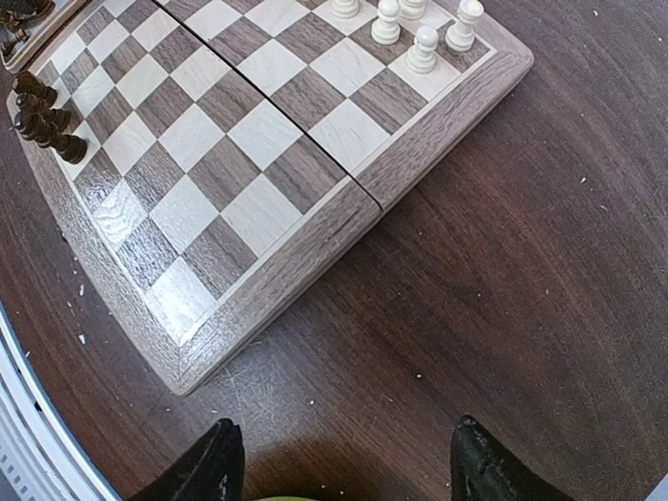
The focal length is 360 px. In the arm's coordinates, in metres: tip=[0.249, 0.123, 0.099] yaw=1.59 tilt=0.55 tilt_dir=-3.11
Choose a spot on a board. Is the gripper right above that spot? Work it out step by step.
Board: pixel (254, 136)
Going straight down, the gripper lands at: (346, 374)
Offset right in the image ≈ -0.045 m
Offset up in the image ≈ 0.123 m
Image right, in the arm's axes = (cos(yaw), sin(yaw)) = (cos(1.59), sin(1.59)) = (-0.019, 1.000)
Image up, in the arm's axes = (-sin(yaw), cos(yaw)) = (-1.000, -0.019)
Move = offset right × image right + offset up × image up = -0.045 × (-0.019, 1.000) + 0.123 × (-1.000, -0.019) = (-0.122, -0.047) m
New position = tip + move = (0.249, 0.123) + (-0.122, -0.047) = (0.127, 0.076) m
Length of the move = √((-0.122)² + (-0.047)²) = 0.131 m
Lined up (within 0.02 m)? 0.131 ≥ 0.02, so no
